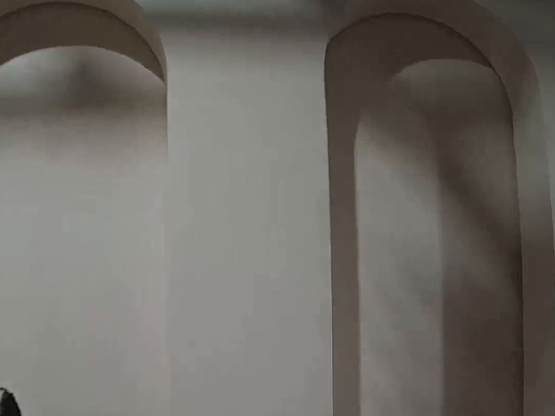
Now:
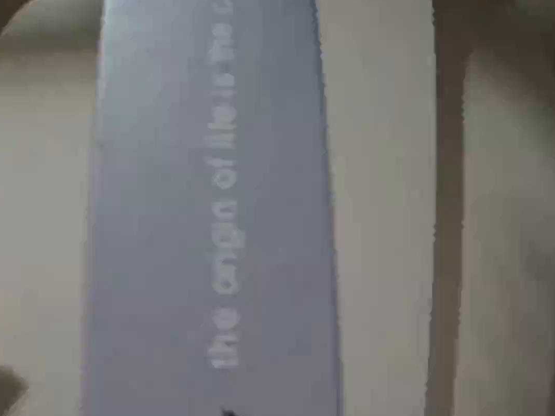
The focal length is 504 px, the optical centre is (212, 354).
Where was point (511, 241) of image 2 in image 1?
[398, 272]
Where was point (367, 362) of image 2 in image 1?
[282, 372]
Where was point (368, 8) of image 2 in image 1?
[273, 85]
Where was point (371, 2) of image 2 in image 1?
[275, 81]
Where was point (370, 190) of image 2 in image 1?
[277, 231]
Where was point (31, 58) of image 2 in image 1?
out of view
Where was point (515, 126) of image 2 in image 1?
[398, 178]
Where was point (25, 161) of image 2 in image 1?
out of view
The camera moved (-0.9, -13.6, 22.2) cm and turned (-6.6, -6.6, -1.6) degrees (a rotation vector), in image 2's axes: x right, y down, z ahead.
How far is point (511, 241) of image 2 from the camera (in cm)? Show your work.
In image 1: (398, 272)
Lens distortion: too large to triangulate
Depth by eye ≈ 140.2 cm
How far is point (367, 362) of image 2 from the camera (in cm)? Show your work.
In image 1: (282, 372)
Lens distortion: small
Corrected for the turn = (282, 372) rotated by (6.6, 6.6, 1.6) degrees = (343, 316)
Shift in y = 316 - 362 = -46 px
Pixels from centre = 316 - 354 = -38 px
Depth = (focal length · move down - pixels from centre · move ahead) / shift = (504 · (-13.6) - (-38) · 22.2) / (-46) = (-6854.4 - (-843.6)) / (-46) = -6010.8 / (-46) = 130.7 cm
